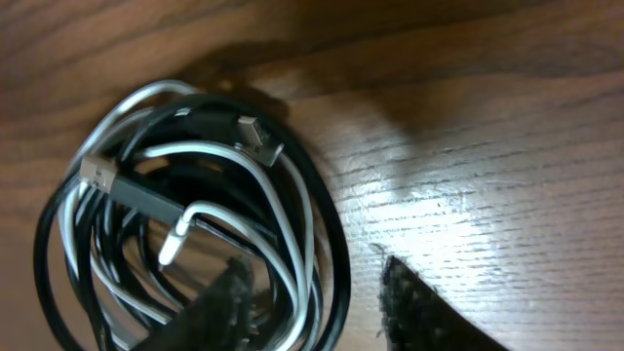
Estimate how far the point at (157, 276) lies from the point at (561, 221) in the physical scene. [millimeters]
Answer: It's about 180 millimeters.
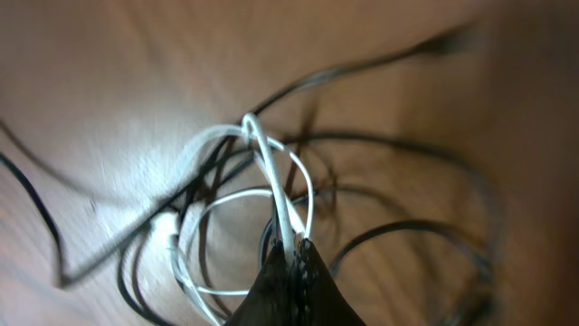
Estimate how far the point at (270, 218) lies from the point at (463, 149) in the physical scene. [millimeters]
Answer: It's about 145 millimeters.
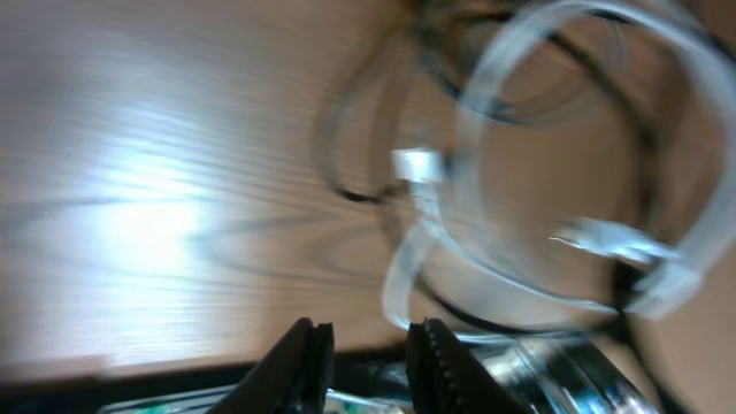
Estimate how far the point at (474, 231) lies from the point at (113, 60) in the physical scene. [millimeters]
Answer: It's about 350 millimeters.
